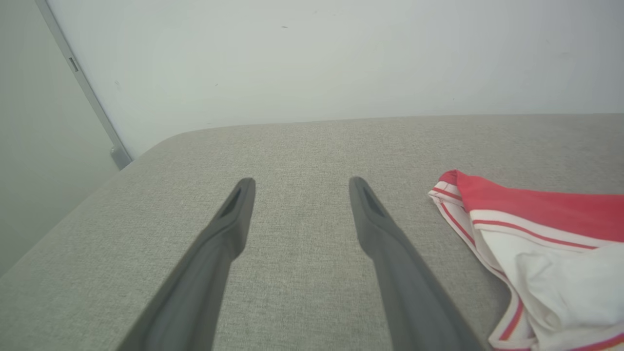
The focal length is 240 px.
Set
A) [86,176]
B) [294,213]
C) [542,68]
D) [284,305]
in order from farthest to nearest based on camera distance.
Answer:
[86,176] > [542,68] > [294,213] > [284,305]

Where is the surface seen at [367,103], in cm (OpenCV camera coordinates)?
(14.8, -17.5, 63.9)

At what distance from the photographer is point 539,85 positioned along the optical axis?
56.9 cm

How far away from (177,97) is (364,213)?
76.3 cm

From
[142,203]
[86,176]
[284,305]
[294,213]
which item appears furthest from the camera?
[86,176]

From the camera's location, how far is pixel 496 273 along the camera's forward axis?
0.172 metres

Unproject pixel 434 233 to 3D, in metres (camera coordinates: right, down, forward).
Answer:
(0.112, 0.060, 0.217)

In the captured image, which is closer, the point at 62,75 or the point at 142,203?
the point at 142,203

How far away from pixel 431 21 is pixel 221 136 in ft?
1.718

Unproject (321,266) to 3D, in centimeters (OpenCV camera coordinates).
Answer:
(0.7, 8.5, 20.3)

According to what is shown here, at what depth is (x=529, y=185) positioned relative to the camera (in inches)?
9.88

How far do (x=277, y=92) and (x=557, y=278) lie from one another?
2.066ft

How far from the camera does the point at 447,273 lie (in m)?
0.187

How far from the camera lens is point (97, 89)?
0.697 metres

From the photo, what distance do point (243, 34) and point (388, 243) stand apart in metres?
0.640

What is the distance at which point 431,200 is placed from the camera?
0.815 feet

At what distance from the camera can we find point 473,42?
536 millimetres

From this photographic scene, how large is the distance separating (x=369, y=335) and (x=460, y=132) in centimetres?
32.8

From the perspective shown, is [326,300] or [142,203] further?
[142,203]

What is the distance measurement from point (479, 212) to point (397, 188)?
88mm

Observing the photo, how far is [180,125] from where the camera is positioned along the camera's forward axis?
0.739 metres

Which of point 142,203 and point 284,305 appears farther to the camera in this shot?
point 142,203

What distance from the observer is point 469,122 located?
40.3cm
